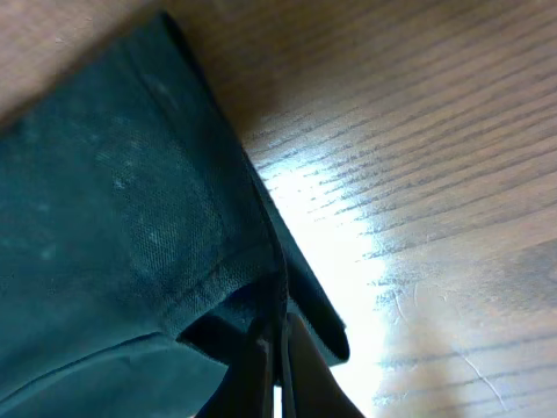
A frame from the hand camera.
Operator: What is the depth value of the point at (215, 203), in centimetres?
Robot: Roughly 15.2 cm from the viewpoint.
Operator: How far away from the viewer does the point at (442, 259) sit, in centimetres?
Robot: The camera is 16.3 cm from the point at (442, 259).
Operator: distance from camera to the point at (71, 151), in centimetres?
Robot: I'd say 14.6 cm.
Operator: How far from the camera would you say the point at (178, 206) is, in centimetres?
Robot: Approximately 15.4 cm.
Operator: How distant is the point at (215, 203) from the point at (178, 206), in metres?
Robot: Estimated: 0.016 m.
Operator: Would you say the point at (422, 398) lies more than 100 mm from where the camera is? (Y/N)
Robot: Y
